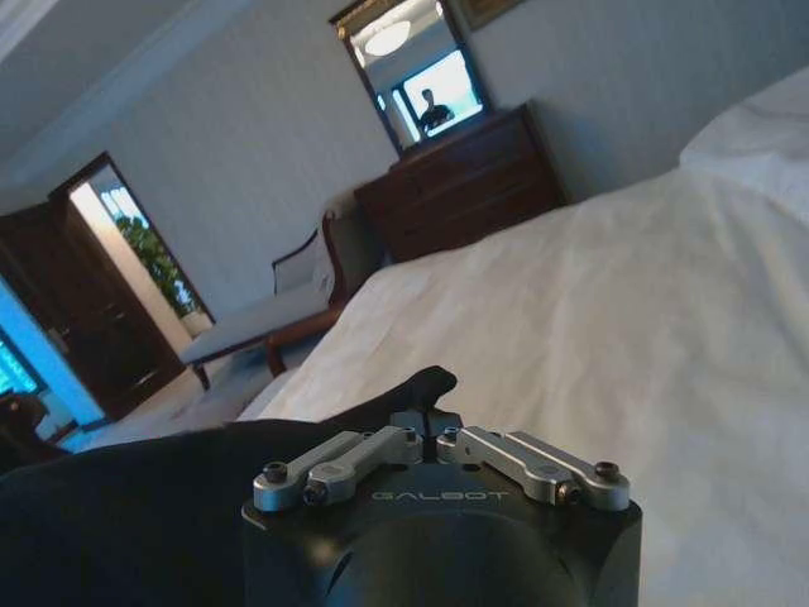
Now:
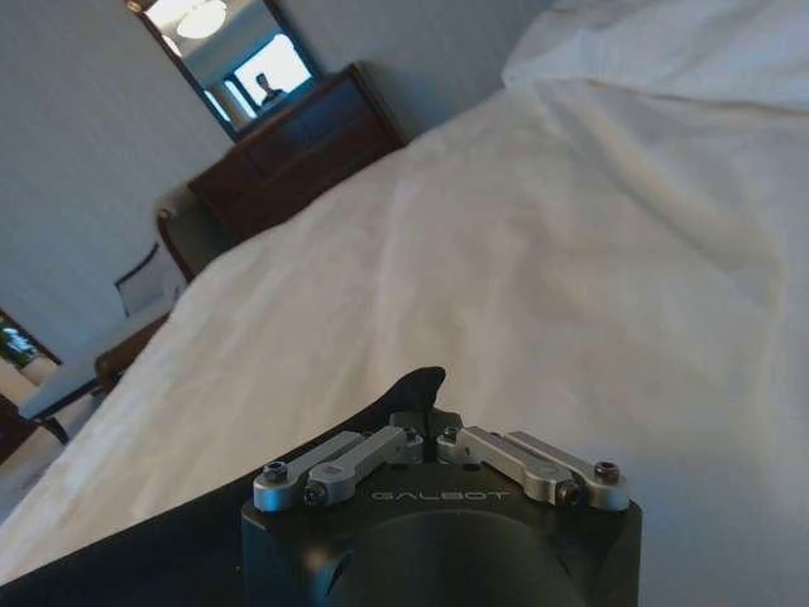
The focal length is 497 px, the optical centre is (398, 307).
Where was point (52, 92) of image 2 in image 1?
[259, 96]
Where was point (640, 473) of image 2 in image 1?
[749, 554]
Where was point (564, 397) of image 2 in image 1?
[700, 488]
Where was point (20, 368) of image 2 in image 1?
[180, 317]
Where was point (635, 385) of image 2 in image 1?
[757, 494]
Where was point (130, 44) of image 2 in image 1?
[330, 62]
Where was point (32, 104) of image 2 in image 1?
[242, 104]
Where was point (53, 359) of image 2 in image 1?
[209, 317]
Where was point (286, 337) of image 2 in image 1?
[464, 372]
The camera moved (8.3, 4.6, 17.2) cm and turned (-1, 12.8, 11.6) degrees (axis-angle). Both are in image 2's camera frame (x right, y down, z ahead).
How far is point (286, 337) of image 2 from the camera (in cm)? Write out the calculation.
In image 1: (464, 372)
Lens distortion: small
Without the rotation = (464, 372) rotated by (1, -12.8, -11.6) degrees = (364, 360)
Disparity in x = 364 − 286 = 78 px
Pixels from centre = 364 − 398 = -34 px
Depth = (focal length × move right − pixels from centre × move ahead) ÷ disparity = (497 × 8.3 − (-34) × 17.2) ÷ 78 = (4125.1 − (-584.8)) ÷ 78 = 4709.9 ÷ 78 = 60.4 cm
